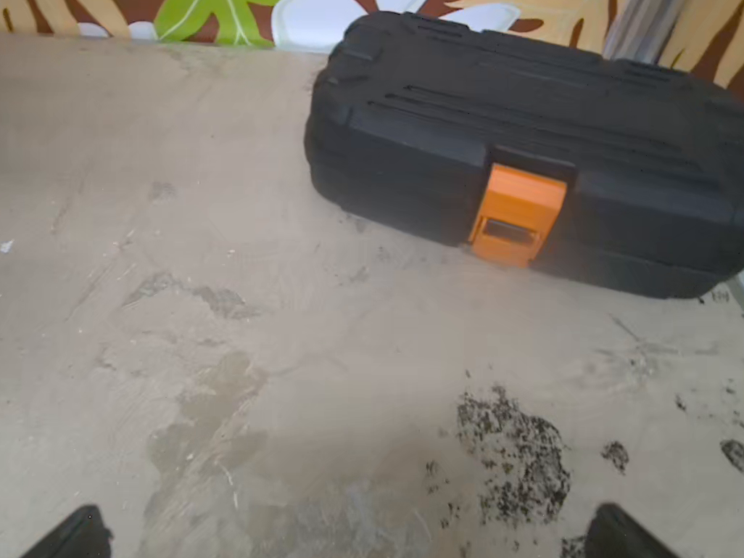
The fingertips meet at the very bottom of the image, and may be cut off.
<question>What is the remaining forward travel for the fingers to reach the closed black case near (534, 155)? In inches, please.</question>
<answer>6.8 in.</answer>
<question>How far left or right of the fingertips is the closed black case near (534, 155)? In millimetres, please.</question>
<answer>Right by 91 mm.</answer>
